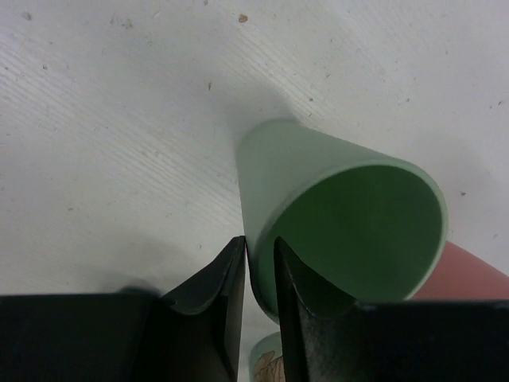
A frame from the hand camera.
[INFO] tool tip to the green mug located at (359, 212) along axis: 28 mm
[INFO] the green mug located at (359, 212) left/right of gripper: right
